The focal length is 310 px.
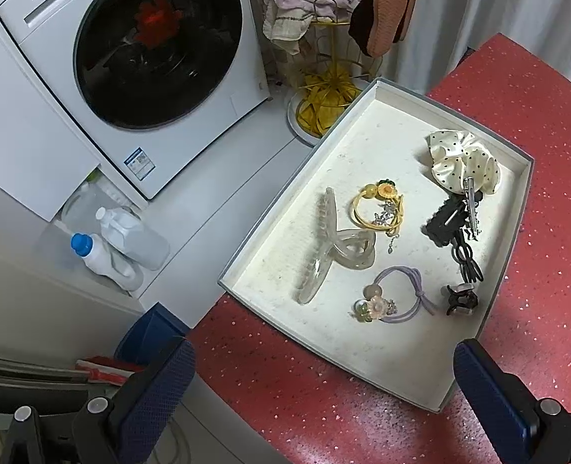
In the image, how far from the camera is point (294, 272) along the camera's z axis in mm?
277

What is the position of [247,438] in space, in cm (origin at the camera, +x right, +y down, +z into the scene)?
(-12.1, 55.2, 70.2)

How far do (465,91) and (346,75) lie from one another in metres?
0.81

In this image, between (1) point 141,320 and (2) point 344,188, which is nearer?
(2) point 344,188

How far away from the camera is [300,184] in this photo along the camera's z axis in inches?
11.78

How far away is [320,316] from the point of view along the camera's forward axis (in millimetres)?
257

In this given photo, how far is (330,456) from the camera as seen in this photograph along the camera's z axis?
0.21 m

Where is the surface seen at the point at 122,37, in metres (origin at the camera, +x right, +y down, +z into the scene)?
(-0.393, -0.452, 0.545)

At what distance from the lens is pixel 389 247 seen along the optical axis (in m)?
0.27

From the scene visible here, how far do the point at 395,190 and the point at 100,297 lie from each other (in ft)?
2.36

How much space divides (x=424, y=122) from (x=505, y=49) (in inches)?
12.67

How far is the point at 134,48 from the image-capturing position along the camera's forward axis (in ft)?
1.93

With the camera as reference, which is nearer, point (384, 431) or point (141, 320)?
point (384, 431)

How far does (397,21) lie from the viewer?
56.4 centimetres

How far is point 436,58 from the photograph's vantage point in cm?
79.4

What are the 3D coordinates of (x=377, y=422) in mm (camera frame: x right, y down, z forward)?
(73, 159, 215)

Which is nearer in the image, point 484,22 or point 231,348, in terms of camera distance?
point 231,348

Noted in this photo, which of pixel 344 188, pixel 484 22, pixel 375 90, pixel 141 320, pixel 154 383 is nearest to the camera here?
pixel 154 383

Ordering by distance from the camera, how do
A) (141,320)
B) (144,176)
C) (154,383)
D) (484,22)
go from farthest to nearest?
(144,176), (141,320), (484,22), (154,383)

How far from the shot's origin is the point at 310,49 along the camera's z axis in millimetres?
1024

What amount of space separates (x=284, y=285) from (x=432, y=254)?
5.50 inches

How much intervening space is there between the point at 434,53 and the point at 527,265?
838mm

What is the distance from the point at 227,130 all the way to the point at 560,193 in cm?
105.5
